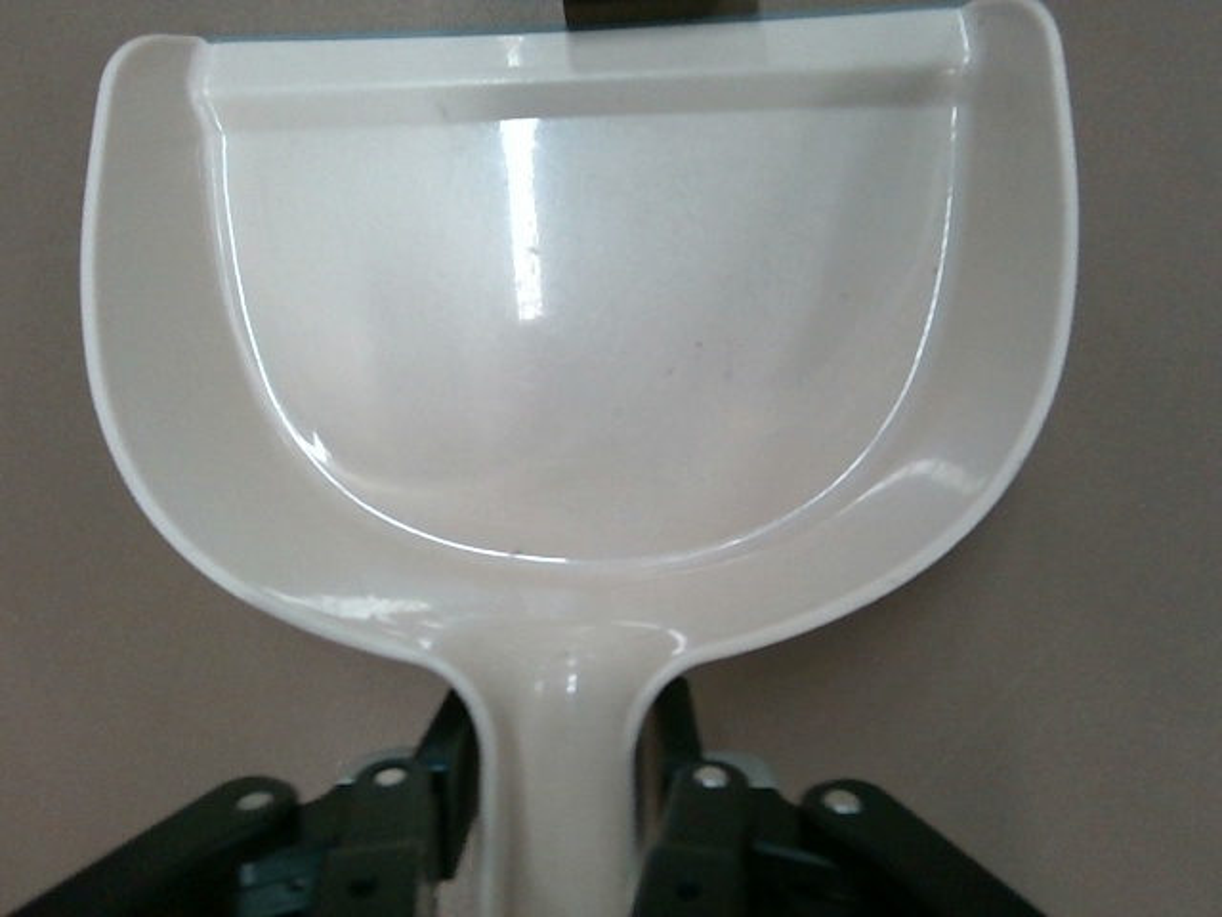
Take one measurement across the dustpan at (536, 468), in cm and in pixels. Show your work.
Physical size ≈ 18.4 cm
Edge pixels: (131, 487), (1028, 447)
Size in the image = √((1028 − 131)² + (487 − 447)²) = 898 px
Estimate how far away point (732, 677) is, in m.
0.202
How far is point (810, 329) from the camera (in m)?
0.198
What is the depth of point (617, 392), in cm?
20.0
